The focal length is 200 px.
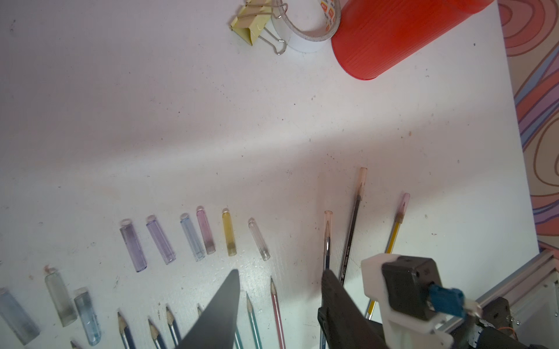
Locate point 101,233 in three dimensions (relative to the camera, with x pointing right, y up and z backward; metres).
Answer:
(-0.182, -0.059, -0.197)

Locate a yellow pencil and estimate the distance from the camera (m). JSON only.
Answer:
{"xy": [393, 239], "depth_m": 0.310}

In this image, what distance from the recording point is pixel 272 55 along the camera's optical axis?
0.845 ft

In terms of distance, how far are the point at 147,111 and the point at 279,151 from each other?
6.11 inches

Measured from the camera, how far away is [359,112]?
0.975 ft

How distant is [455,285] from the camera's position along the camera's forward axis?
1.162 ft

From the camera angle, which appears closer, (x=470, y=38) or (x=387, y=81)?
(x=387, y=81)

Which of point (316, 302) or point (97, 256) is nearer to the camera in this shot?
point (97, 256)

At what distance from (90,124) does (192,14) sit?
158 millimetres

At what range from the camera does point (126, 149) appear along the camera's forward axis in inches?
8.09

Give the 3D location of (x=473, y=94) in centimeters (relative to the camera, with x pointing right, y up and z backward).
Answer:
(37.7, 14.1, -38.0)

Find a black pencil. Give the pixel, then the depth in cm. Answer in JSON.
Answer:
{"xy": [350, 236], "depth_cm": 28.2}

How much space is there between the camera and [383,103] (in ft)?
1.023

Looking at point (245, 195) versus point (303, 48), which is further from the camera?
point (303, 48)

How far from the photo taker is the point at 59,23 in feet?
0.629

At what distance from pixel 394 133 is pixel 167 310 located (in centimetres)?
38.1

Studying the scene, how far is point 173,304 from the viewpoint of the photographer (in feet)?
0.707

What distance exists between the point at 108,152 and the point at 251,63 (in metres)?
0.185

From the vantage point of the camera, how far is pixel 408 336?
169 mm
